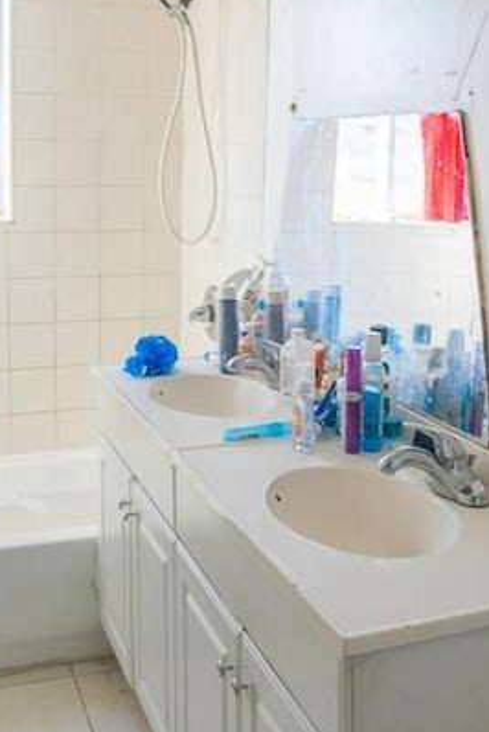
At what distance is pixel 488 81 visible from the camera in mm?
1633

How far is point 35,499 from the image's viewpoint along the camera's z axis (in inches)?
131

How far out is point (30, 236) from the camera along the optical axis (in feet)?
11.0

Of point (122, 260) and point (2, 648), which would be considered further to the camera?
point (122, 260)

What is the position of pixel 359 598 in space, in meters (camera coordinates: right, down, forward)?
(0.15, 0.30, 1.27)

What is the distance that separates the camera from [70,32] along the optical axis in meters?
3.24

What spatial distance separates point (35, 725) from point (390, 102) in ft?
5.64

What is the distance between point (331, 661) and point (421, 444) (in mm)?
584

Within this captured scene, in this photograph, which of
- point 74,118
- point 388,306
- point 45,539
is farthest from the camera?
point 74,118

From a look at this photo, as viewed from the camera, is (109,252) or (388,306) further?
(109,252)

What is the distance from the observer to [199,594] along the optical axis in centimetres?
180

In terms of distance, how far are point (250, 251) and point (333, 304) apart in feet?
2.13

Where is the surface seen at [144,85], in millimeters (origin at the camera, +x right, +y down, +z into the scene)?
(-355, -1000, 3352)

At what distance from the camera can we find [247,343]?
97.3 inches

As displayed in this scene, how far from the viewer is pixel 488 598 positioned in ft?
4.20

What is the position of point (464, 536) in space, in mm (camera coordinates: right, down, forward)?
(337, 256, 1488)

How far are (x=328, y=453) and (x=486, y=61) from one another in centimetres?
78

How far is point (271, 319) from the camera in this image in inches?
95.5

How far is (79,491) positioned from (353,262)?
1611 millimetres

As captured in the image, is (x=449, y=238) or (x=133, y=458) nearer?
(x=449, y=238)

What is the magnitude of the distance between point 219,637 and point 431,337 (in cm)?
68

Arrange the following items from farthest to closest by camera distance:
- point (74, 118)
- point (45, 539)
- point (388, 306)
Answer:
point (74, 118)
point (45, 539)
point (388, 306)

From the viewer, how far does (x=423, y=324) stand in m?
1.89
